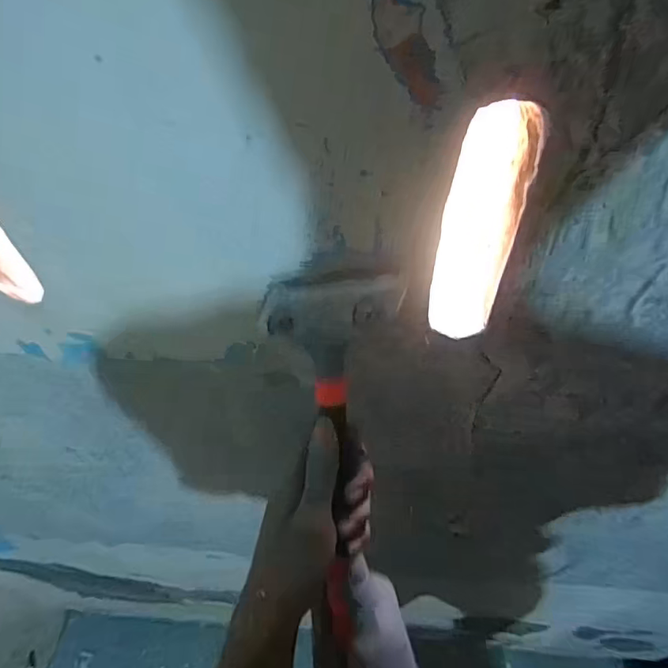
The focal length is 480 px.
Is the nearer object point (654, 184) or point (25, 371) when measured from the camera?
point (654, 184)

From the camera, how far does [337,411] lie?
0.330m

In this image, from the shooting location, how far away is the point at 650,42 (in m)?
0.180

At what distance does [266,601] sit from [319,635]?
97 millimetres

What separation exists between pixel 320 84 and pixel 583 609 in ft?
5.137

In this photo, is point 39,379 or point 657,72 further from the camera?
point 39,379

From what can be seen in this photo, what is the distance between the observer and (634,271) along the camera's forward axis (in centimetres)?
27.4

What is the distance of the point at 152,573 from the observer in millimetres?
1201

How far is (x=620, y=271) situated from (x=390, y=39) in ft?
0.625

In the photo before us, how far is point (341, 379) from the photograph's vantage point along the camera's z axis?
0.327 m

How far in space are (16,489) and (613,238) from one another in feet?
2.770

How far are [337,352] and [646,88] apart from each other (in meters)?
0.219

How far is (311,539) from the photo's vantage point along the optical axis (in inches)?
12.73

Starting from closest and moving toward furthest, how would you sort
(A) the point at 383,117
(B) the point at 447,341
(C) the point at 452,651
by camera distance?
(A) the point at 383,117 → (B) the point at 447,341 → (C) the point at 452,651

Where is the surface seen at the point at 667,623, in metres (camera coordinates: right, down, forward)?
(0.855, 0.735, 1.207)

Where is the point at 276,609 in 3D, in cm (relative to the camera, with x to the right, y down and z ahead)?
(-3.5, 17.4, 32.0)

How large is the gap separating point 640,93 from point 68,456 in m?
0.698

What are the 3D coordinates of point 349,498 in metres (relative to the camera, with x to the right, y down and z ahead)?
(0.012, 0.113, 0.342)

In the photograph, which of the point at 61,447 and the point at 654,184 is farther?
the point at 61,447

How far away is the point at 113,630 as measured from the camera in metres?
1.745

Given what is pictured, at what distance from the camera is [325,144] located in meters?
0.239

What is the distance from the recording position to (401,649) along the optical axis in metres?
0.377

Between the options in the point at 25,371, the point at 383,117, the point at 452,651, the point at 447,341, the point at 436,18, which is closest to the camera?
the point at 436,18
